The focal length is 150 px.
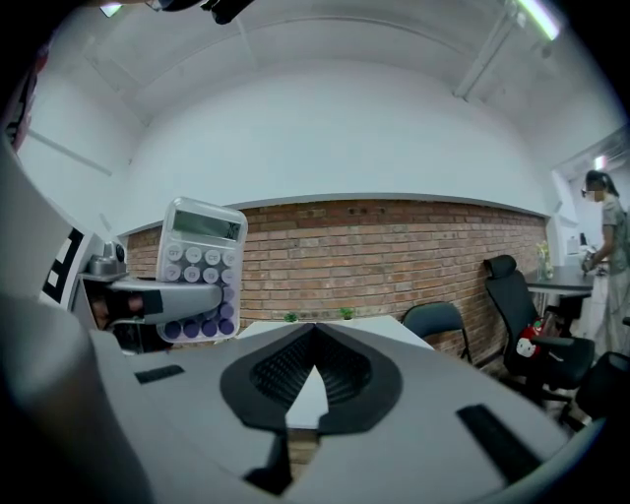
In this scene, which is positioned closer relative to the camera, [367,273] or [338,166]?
[338,166]

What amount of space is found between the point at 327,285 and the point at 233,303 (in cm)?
69.6

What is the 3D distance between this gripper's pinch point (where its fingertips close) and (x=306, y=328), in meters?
0.007

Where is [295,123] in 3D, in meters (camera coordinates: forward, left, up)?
(0.745, 0.117, 0.780)

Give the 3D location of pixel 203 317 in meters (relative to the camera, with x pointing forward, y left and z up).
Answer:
(0.111, 0.103, -0.062)

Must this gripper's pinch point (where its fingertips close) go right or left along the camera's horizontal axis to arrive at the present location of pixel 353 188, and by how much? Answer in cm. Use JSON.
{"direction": "right", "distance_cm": 20.2}

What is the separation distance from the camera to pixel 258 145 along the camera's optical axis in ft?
2.440

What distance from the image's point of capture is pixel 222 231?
131 mm

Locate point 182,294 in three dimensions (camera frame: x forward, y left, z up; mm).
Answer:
(91, 103, -35)

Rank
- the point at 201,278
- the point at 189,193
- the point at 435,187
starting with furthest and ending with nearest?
the point at 189,193 > the point at 435,187 > the point at 201,278

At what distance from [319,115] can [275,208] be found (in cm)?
66.2

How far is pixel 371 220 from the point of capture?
0.816 meters

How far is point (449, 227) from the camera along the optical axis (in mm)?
780

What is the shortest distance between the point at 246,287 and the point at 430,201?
128.7 cm

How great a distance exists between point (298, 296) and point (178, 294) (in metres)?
0.748

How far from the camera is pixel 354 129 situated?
725 millimetres

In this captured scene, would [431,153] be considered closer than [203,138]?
Yes

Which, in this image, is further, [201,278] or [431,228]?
[431,228]

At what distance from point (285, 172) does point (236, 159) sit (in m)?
0.339

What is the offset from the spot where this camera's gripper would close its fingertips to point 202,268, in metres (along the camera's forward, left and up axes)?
(0.011, 0.097, 0.037)

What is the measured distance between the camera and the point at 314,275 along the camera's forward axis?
0.808m

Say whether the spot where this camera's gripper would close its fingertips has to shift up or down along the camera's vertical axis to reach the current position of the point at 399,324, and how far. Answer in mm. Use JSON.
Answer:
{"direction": "down", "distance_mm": 307}

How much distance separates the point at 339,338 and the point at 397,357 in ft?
0.118

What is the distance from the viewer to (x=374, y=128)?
0.721 m

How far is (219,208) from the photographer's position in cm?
12.4

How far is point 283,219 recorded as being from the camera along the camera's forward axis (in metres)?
0.847

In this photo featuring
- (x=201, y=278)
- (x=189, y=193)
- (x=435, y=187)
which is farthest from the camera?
(x=189, y=193)
